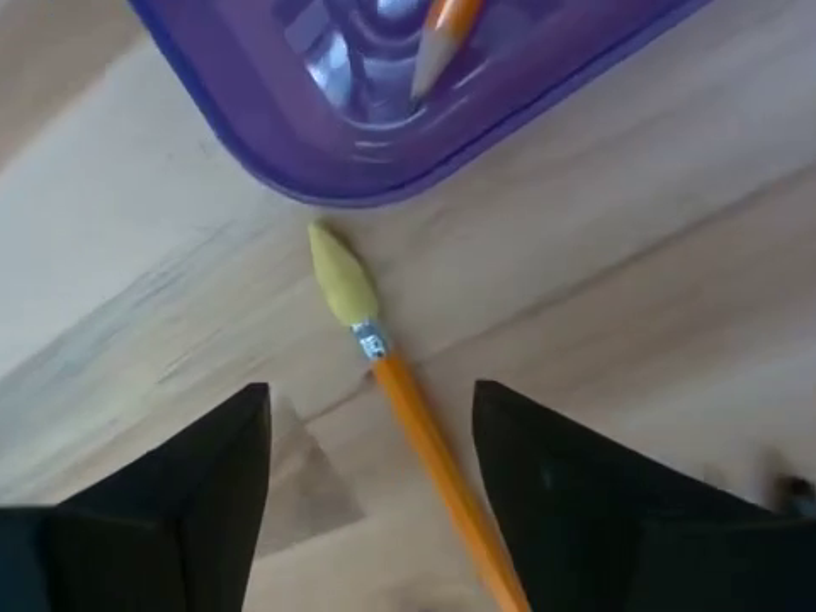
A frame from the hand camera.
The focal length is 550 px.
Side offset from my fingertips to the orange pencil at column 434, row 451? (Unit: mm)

16 mm to the right

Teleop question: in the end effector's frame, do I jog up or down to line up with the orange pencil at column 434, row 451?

down

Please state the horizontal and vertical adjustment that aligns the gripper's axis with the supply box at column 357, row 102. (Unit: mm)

4 mm to the left, then 57 mm up

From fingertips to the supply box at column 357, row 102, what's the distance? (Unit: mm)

62 mm

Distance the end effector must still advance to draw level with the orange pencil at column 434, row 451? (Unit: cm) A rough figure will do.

2 cm

